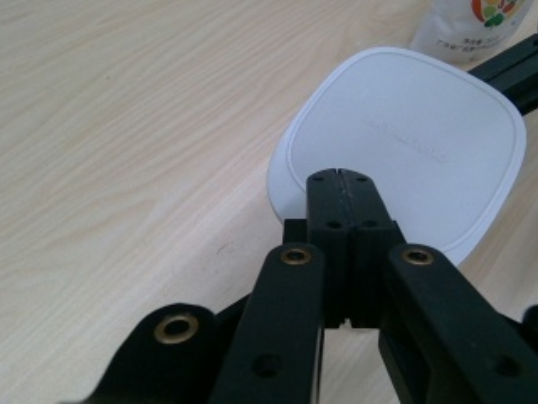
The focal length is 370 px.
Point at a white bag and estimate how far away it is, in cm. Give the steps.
Location: (464, 29)
Edges: (417, 31), (515, 31)
Span in pixels = 515 − 417 = 98 px
True span ≈ 8.3 cm
Distance = focal length × true span ÷ span in pixels = 370 × 8.3 ÷ 98 = 31.3 cm
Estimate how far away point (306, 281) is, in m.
0.069
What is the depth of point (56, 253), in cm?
21.9
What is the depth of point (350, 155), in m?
0.120
